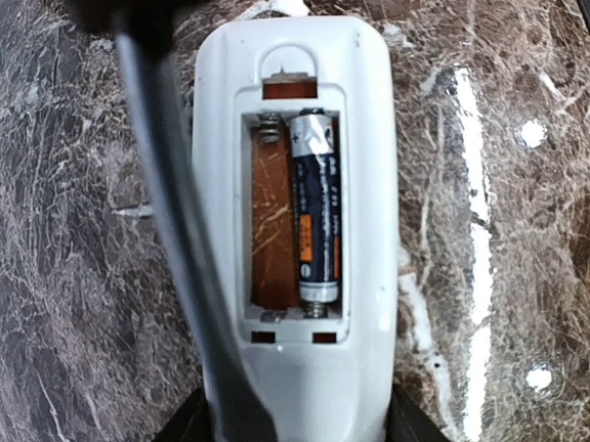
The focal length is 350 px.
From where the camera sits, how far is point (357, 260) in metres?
0.075

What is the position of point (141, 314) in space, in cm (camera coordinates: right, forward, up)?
(-5.4, 11.4, -3.3)

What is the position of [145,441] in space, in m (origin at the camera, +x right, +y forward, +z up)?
(-0.059, 0.113, -0.089)

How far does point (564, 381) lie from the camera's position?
84 millimetres

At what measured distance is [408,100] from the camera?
99mm

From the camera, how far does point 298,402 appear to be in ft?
0.246

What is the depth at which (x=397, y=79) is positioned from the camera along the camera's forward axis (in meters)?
0.100

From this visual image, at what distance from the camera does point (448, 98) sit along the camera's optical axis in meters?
0.096

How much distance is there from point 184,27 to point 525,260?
14.3 centimetres

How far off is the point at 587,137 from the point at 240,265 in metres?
0.115

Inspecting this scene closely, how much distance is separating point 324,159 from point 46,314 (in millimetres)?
138

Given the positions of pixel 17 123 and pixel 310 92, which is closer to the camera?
pixel 310 92

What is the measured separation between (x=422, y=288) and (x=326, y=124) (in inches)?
2.16

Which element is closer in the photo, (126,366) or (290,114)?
(290,114)

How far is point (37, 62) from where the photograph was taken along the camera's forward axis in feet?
0.442

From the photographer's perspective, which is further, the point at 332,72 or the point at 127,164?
the point at 127,164

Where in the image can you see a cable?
(171,227)

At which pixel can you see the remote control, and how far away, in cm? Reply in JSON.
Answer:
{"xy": [373, 176], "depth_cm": 7.5}

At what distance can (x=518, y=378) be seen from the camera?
8.8cm

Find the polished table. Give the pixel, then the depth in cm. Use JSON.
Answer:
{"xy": [504, 309], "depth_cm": 9.1}
